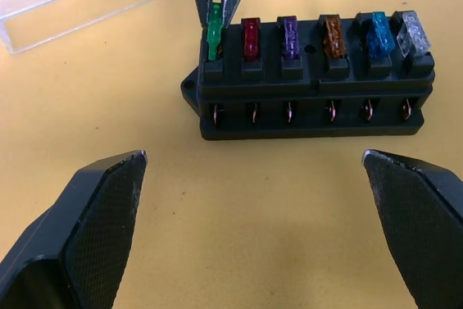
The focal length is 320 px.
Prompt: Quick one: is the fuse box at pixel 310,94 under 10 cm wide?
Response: Yes.

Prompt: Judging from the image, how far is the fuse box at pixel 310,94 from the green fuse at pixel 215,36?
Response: Looks like 4.4 cm.

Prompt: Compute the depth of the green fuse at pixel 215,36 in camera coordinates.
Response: Roughly 12.7 cm.

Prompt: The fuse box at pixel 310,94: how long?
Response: About 10.3 cm.

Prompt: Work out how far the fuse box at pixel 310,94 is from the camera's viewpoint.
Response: It's 13.0 cm away.

